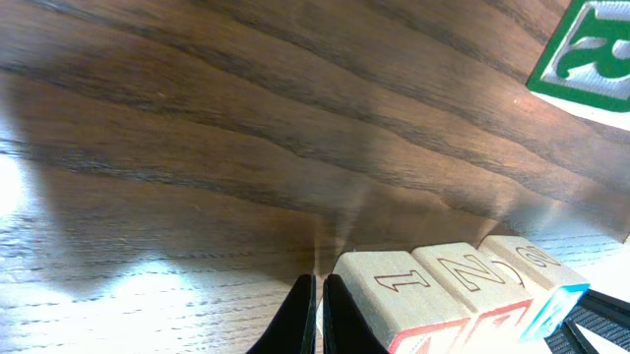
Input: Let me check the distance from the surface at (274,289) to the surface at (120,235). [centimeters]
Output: 4.5 centimeters
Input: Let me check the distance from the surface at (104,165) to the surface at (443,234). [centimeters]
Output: 10.8 centimeters
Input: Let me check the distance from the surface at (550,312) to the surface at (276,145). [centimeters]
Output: 13.3 centimeters
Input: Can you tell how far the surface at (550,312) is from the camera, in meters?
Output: 0.128 meters
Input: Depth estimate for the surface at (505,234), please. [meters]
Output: 0.140 meters
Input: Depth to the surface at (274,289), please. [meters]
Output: 0.095 meters
